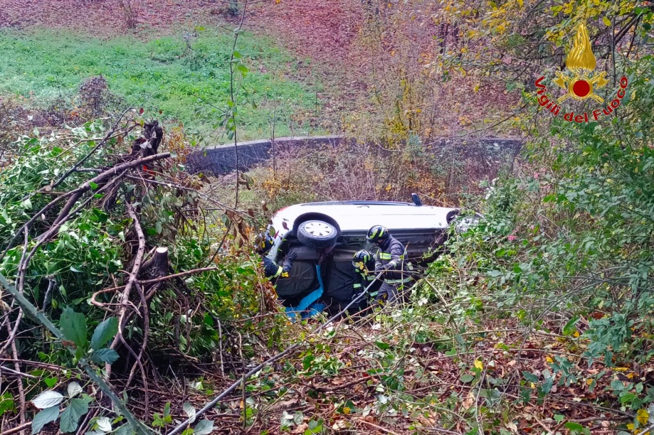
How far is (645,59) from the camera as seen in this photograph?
305 cm

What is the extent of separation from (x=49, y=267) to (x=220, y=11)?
14.6 metres

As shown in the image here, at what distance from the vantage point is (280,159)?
34.3 ft

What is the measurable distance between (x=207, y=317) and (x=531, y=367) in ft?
7.52

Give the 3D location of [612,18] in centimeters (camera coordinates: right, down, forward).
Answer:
(228, -159, 369)

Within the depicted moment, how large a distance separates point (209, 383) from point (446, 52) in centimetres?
492

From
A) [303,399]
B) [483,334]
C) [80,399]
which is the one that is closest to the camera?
[80,399]

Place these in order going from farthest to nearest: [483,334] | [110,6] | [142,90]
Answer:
[110,6]
[142,90]
[483,334]

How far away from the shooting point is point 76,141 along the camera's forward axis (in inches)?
134

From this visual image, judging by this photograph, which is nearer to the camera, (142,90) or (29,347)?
(29,347)

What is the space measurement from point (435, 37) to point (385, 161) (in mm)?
4171

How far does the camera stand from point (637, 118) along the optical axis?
3156 millimetres

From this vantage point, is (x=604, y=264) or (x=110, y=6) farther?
(x=110, y=6)

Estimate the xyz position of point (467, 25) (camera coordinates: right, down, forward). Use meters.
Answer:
(1.79, -2.45, 5.90)

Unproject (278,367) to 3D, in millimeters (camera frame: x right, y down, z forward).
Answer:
(-339, 1043, 3207)

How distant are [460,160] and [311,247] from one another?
5.93 m

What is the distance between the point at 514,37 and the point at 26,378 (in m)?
5.31

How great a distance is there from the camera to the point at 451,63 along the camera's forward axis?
17.8ft

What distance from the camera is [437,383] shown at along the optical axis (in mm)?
3072

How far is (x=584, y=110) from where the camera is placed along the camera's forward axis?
3582mm

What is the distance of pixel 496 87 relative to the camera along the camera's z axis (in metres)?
7.42

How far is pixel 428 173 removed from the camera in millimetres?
10430
